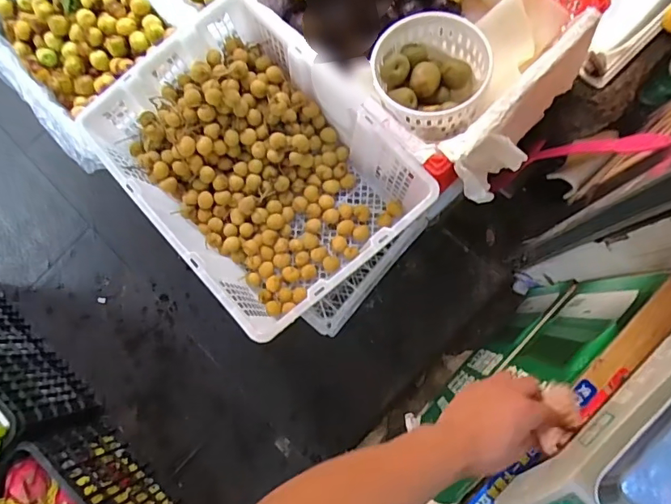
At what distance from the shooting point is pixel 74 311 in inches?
50.50

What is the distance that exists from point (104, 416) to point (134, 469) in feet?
0.53

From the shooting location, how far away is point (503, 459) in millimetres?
460

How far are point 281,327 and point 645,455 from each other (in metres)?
0.46

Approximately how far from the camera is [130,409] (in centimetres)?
126.4

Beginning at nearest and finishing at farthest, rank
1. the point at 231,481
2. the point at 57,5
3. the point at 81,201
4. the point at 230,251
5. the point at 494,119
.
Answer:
the point at 494,119 → the point at 230,251 → the point at 57,5 → the point at 231,481 → the point at 81,201

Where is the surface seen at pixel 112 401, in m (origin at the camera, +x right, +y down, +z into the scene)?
(-0.573, 0.384, 1.277)

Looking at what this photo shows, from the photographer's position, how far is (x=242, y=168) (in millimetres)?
880

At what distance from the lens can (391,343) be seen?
1209 millimetres

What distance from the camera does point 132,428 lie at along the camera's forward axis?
4.040 ft

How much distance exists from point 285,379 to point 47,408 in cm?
51.6

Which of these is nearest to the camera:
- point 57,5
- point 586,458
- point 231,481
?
point 586,458

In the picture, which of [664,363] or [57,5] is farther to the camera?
[57,5]

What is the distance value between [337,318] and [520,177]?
1.934 feet

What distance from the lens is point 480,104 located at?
0.85 meters

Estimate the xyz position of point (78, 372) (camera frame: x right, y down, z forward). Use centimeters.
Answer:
(-66.7, 31.2, 129.1)

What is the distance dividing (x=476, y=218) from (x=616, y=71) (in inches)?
16.81

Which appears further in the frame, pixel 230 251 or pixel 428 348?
pixel 428 348

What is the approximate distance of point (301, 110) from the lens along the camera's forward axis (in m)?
0.88

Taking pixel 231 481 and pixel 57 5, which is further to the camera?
pixel 231 481

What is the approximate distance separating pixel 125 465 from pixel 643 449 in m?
1.10

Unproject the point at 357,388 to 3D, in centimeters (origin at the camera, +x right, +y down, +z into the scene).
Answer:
(5.3, 32.9, 119.0)

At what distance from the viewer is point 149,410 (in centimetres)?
123.0
